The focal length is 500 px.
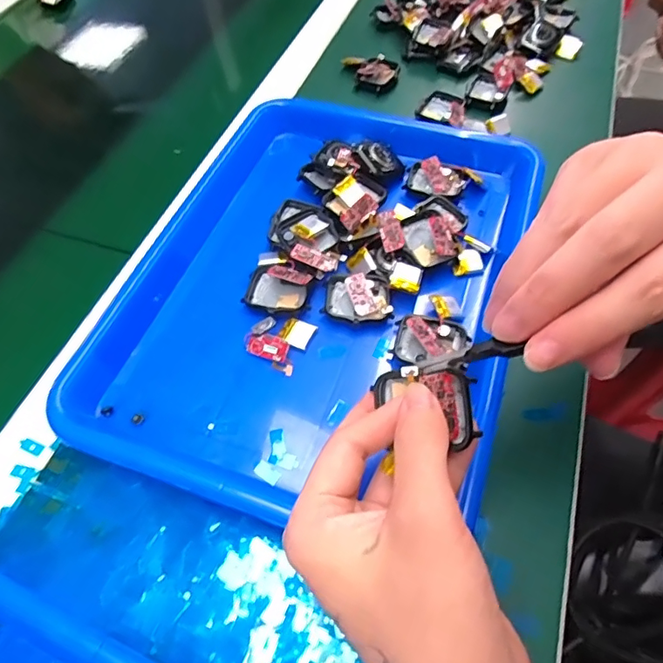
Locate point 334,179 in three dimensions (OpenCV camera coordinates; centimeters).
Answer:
(0.3, -12.3, 40.2)

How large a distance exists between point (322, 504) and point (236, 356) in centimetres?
15.5

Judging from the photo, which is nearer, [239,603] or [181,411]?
[239,603]

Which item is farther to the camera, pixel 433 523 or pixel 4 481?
pixel 4 481

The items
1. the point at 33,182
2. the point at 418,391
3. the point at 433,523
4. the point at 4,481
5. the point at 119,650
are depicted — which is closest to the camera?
the point at 433,523

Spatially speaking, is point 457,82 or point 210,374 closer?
point 210,374

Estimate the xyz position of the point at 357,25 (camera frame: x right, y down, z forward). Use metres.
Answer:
(0.030, -0.350, 0.564)

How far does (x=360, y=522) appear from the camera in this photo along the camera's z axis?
0.190 meters

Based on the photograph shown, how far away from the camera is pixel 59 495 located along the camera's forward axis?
29.5 cm

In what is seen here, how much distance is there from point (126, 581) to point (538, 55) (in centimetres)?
56.7

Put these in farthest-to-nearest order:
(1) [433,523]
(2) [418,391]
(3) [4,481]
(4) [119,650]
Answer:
(3) [4,481], (4) [119,650], (2) [418,391], (1) [433,523]

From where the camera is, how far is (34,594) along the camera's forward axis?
0.264 metres

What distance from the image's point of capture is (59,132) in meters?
1.194

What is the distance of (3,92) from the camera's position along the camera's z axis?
108.9 centimetres

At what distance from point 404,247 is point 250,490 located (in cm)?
19.1

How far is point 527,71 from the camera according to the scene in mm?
486

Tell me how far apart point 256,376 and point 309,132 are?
240 mm

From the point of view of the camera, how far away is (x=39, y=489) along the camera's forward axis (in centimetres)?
29.7

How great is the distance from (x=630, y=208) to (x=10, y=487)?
1.136ft

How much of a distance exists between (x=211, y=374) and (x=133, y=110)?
119.8 cm

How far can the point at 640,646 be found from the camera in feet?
1.089

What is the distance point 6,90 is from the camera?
1089 millimetres

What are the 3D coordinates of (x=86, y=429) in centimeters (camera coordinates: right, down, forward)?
(-13.9, 5.5, 28.4)
